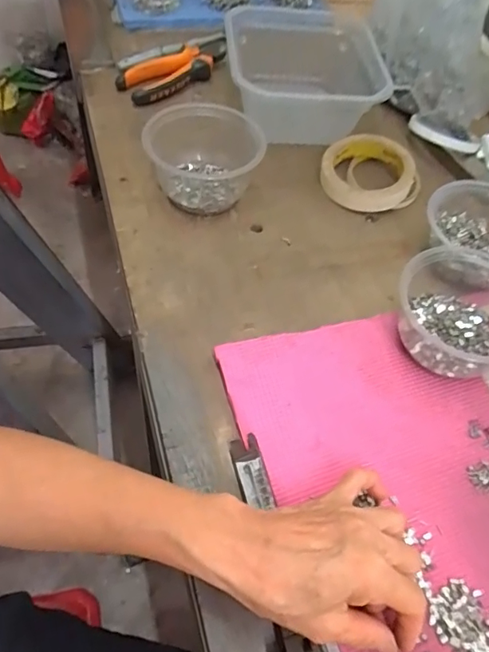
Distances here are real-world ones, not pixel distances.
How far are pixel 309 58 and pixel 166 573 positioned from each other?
906 millimetres

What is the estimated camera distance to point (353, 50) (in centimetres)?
63.1

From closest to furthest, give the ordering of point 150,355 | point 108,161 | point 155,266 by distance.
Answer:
1. point 150,355
2. point 155,266
3. point 108,161

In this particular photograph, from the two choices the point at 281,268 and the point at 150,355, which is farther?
the point at 281,268

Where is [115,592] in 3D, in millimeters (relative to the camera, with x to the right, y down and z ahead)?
(-238, 491, 930)

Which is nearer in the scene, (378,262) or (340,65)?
(378,262)

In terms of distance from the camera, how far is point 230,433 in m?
0.399

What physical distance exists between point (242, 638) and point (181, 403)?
0.170 metres

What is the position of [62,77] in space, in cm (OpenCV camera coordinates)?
(-50.2, -68.4, 143.8)

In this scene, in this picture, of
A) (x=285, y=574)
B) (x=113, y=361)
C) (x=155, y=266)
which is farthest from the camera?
(x=113, y=361)

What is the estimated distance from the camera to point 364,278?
0.507m

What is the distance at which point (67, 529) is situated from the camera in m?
0.306

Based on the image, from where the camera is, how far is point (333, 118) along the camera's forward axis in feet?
1.830

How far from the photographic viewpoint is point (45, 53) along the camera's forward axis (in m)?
1.454

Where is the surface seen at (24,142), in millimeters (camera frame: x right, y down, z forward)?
(-642, -534, 1513)

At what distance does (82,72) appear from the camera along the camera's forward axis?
619mm

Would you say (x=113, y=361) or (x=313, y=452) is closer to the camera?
(x=313, y=452)

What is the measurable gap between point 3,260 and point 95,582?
60.2 cm

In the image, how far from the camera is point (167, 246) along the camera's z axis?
49.7cm

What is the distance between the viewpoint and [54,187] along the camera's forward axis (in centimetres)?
146.5

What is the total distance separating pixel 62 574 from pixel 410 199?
2.871 ft

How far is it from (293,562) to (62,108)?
4.981 ft
